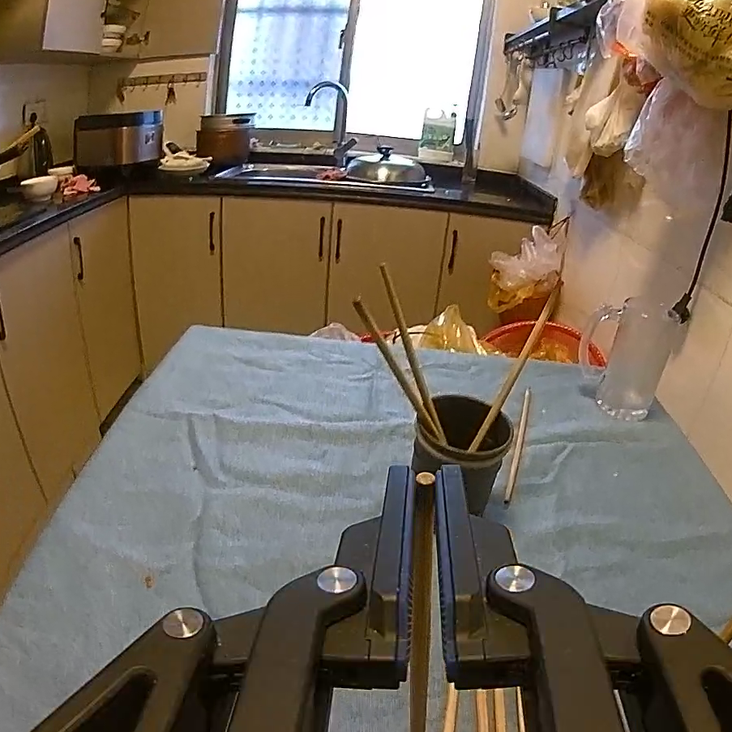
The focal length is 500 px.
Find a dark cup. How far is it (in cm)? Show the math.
Pixel: (462, 417)
Edge pixels: (416, 432), (499, 466)
Size in the image = √((499 - 416)² + (466 - 432)²) = 90 px
Real size ≈ 7.2 cm
Depth = focal length × real size / size in the image = 500 × 7.2 / 90 = 40.0 cm
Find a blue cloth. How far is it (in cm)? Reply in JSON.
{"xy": [224, 485], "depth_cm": 42.7}
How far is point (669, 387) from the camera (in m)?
0.86
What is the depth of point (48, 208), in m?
1.05
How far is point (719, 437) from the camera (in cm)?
69.5
